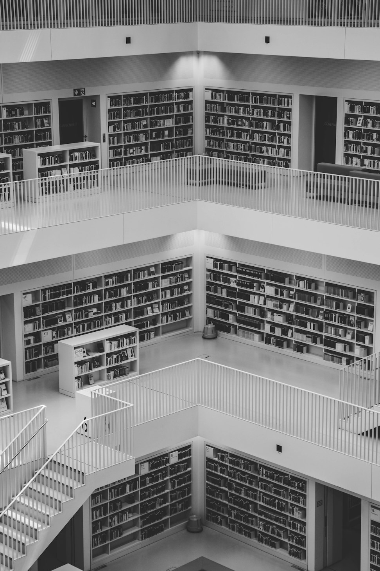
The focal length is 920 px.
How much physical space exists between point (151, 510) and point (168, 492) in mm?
462

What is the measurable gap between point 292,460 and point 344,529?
3.67 meters

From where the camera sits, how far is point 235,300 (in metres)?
19.2

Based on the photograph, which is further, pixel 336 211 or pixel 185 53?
pixel 185 53

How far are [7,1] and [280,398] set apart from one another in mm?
8311

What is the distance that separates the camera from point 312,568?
51.6 ft

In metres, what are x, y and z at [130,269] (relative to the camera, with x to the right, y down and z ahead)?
(-1.20, -0.32, 18.47)

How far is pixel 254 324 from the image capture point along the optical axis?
18.8 m

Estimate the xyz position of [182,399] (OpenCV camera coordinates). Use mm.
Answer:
(-119, 1879, 15122)

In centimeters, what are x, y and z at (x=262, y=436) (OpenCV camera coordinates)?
(114, 239, 1448)

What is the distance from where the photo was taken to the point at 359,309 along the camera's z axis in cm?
1692

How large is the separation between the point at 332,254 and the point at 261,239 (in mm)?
1625

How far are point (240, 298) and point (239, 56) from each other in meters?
5.24

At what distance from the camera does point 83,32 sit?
55.8 feet

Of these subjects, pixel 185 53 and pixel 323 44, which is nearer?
pixel 323 44

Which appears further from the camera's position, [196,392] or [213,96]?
[213,96]

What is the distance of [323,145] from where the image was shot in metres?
19.1

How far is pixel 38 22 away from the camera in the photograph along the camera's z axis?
54.0 ft

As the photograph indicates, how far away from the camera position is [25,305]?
16984mm

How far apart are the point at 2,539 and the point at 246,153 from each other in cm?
1065

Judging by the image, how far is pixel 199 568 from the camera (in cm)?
1454
